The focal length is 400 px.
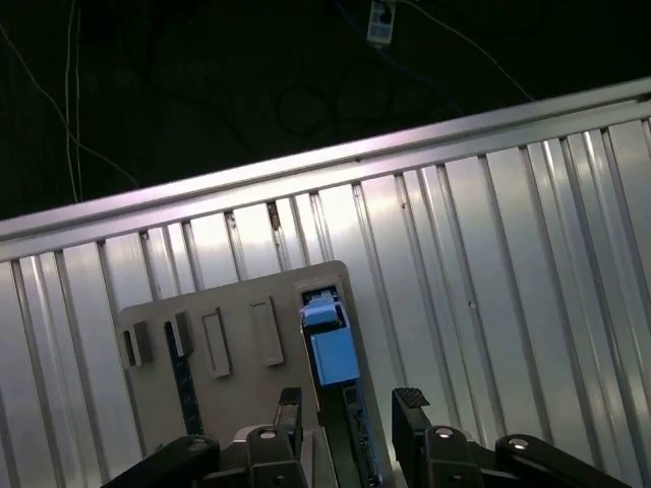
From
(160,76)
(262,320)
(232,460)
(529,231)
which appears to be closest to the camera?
(232,460)

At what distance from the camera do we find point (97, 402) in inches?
14.13

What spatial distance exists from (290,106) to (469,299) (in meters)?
0.98

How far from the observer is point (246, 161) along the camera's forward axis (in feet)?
3.93

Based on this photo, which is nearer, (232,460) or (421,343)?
(232,460)

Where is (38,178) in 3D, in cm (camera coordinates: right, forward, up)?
(-85.9, 119.9, 21.5)

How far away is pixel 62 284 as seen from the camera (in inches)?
14.35

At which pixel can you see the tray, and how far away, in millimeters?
[225,347], 347 millimeters

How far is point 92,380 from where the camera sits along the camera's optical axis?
0.36m

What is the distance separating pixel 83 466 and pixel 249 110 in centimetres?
103.8

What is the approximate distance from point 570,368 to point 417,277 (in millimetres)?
163

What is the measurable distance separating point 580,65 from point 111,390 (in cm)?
148.3

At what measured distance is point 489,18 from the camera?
122.0cm

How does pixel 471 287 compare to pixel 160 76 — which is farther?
pixel 160 76

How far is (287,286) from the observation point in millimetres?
356

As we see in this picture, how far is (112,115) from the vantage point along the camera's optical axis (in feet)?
3.94

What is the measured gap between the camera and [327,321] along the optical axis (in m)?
0.20

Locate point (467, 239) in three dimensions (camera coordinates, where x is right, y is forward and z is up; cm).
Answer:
(13.1, 36.9, 1.0)
